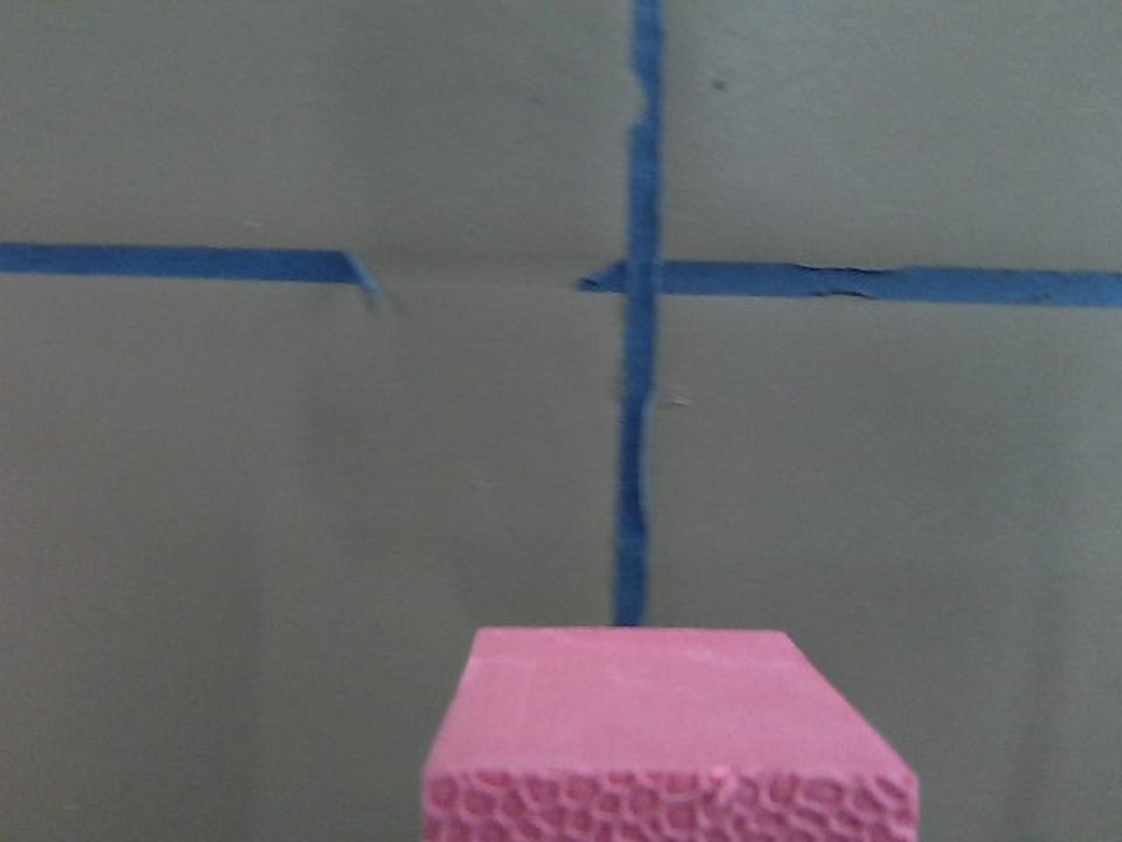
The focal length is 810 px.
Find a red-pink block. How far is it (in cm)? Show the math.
Location: (598, 735)
Edge pixels: (439, 734), (877, 734)
Size in the image = 877 - 439 = 438 px
True size ≈ 5.5 cm
Depth = focal length · true size / size in the image = 810 · 5.5 / 438 = 10.2 cm
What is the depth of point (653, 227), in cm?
24.3
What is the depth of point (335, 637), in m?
0.249
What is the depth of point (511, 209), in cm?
24.7
